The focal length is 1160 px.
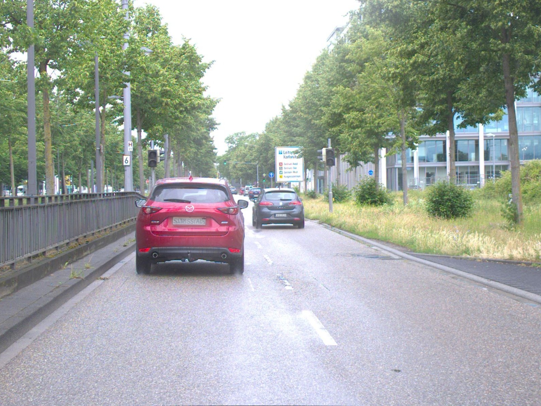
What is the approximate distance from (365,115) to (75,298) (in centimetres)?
4593

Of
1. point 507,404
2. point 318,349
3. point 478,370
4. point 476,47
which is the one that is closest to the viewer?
point 507,404

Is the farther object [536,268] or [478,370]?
[536,268]

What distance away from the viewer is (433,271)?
2133 centimetres

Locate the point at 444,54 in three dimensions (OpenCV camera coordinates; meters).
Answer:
(5.40, -4.57, 36.09)

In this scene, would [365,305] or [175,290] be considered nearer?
[365,305]

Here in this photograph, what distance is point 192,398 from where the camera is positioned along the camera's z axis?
8.41 meters

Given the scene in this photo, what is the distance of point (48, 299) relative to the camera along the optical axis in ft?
45.6

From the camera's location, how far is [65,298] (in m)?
14.3

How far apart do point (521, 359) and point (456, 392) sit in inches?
73.0

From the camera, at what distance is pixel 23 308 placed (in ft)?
41.9

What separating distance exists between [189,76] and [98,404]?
4688cm

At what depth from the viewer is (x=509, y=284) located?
17.5 m

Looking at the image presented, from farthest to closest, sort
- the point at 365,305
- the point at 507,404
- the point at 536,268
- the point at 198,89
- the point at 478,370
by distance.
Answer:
the point at 198,89 → the point at 536,268 → the point at 365,305 → the point at 478,370 → the point at 507,404

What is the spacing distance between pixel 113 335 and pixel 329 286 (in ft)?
21.9

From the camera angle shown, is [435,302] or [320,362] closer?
[320,362]

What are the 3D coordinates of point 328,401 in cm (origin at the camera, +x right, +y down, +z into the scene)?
(41, 140, 824)

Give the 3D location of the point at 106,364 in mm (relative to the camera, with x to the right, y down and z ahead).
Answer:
(-1410, 1376, 9917)

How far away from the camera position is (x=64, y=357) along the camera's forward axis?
10326 millimetres

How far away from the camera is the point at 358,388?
8.83 metres

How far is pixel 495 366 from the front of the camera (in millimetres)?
9990

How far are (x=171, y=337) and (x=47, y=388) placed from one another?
2871 mm

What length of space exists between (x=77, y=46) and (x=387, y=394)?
14.6m
